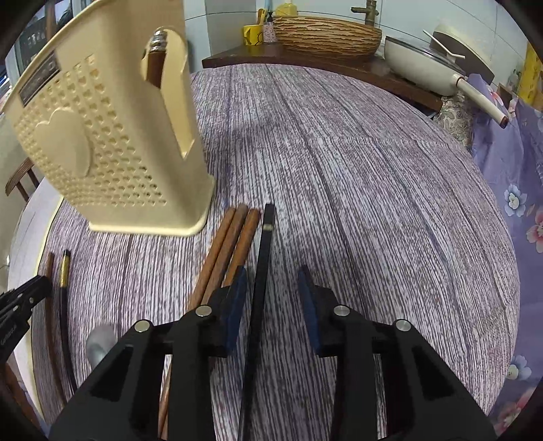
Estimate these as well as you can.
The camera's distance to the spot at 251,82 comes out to 0.32 meters.
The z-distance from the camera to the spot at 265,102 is 0.27 meters.
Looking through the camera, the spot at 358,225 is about 0.15 meters away.
